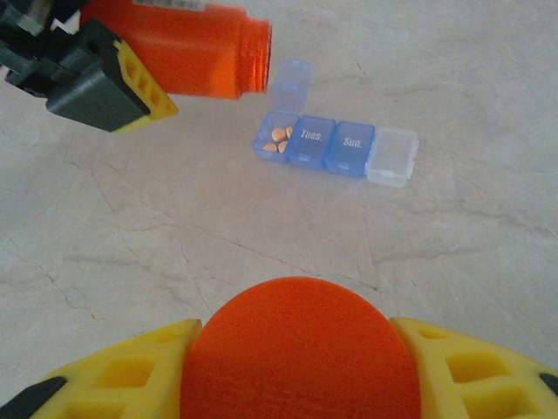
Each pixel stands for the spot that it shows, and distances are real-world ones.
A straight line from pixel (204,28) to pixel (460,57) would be 8.8 inches long.
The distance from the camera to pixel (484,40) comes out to 11.5 inches.
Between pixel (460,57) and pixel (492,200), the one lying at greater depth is pixel (460,57).
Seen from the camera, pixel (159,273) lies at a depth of 9.7 inches.
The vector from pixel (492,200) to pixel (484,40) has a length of 6.2 inches.
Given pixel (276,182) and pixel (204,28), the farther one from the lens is pixel (276,182).
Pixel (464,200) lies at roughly 9.0 inches from the camera.
